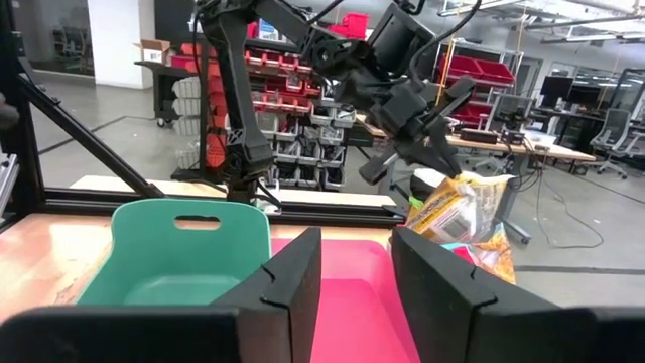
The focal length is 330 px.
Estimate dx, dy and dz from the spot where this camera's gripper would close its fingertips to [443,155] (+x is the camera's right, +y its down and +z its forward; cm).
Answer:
(14.0, -5.3, 30.0)

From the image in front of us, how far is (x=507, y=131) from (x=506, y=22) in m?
3.26

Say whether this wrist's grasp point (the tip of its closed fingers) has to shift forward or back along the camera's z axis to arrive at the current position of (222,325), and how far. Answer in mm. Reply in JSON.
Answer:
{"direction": "back", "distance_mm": 75}

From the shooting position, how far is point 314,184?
7.829 feet

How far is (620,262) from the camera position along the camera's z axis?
2.57 m

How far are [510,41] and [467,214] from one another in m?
5.62

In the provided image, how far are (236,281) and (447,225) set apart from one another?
306 millimetres

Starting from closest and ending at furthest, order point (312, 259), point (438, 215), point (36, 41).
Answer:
point (312, 259)
point (438, 215)
point (36, 41)

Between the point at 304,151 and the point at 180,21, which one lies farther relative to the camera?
the point at 180,21

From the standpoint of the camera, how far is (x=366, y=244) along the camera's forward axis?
51.4 cm

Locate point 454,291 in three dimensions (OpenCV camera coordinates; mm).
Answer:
(26, 22, 64)

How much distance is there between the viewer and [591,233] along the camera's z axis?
10.028 ft

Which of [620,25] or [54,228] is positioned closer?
[54,228]

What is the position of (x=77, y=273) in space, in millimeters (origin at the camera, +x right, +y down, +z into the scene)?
(-348, 128, 453)

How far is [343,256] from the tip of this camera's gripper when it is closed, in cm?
41.7

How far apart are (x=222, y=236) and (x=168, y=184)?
1.179ft

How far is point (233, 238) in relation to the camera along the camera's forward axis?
1.515 feet

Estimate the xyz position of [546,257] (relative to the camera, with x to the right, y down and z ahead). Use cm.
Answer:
(173.7, 58.0, 250.9)

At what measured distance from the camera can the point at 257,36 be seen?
207.0cm

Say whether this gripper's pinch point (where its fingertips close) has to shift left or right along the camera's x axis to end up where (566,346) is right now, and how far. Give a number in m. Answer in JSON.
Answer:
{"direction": "right", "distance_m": 0.018}

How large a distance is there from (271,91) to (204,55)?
1.929 feet

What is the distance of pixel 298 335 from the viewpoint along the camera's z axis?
67 millimetres

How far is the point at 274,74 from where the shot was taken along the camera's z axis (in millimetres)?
2181

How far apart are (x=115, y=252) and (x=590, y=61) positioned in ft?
20.50

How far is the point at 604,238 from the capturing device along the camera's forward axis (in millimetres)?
2973

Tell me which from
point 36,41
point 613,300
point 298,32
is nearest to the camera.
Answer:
point 298,32

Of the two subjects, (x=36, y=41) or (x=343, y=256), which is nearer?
(x=343, y=256)
